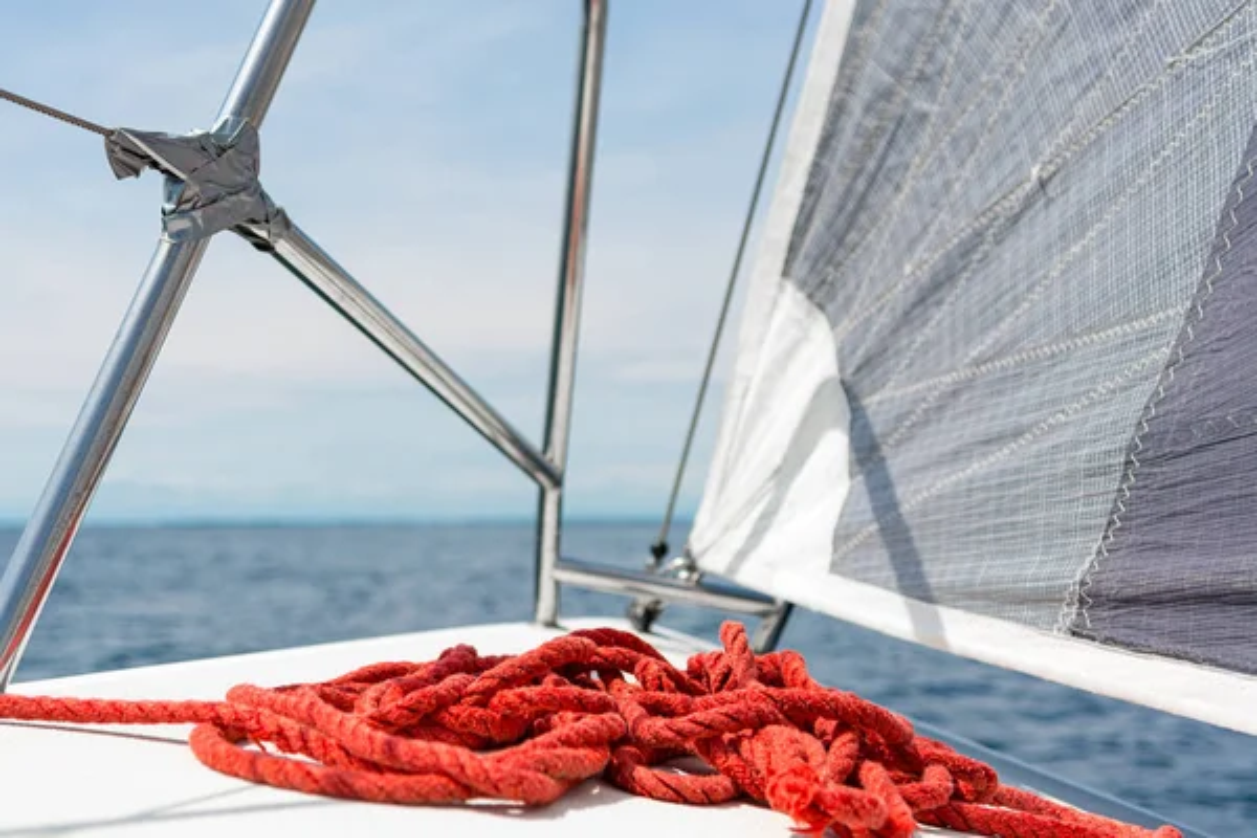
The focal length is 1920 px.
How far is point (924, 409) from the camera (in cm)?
172.5
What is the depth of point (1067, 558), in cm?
150.9
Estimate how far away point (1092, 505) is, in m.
1.505
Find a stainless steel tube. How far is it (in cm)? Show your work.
Location: (407, 350)
Edge pixels: (258, 231), (558, 484)
Span in pixels = sqrt((558 - 258)^2 + (484 - 231)^2) = 392 px
True span: about 34.0 cm
Depth = focal length * true span / span in pixels = 1920 * 34.0 / 392 = 166.5 cm
